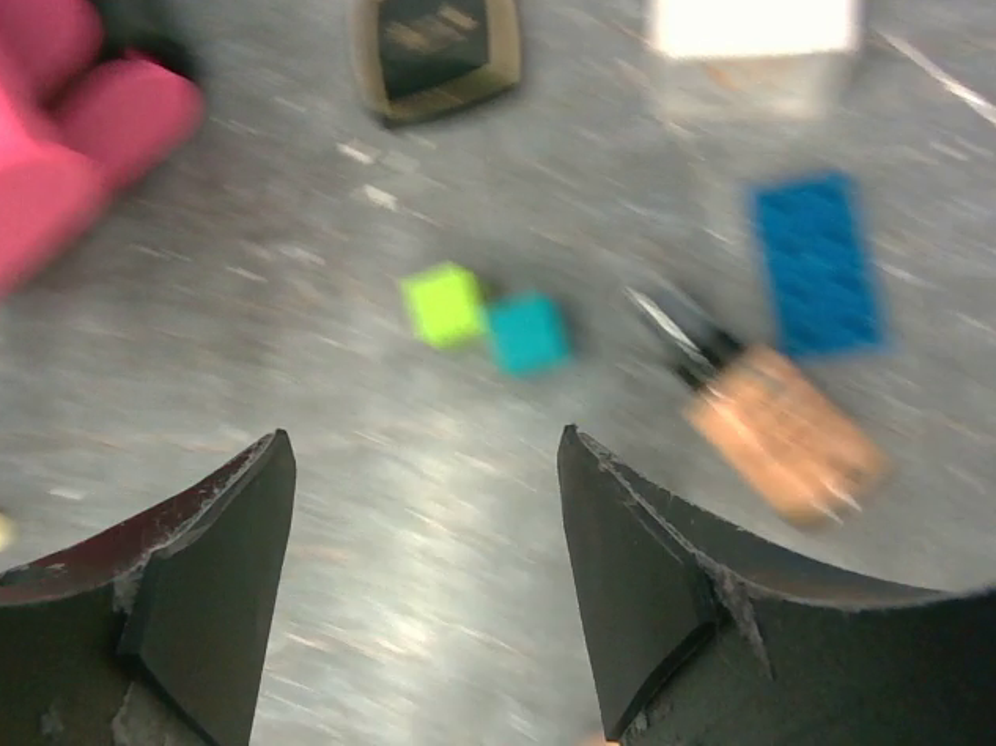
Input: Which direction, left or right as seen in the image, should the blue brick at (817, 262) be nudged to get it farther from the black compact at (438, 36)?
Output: right
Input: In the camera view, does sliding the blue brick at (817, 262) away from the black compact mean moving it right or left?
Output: right
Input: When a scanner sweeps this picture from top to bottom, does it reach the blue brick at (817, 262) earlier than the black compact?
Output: no
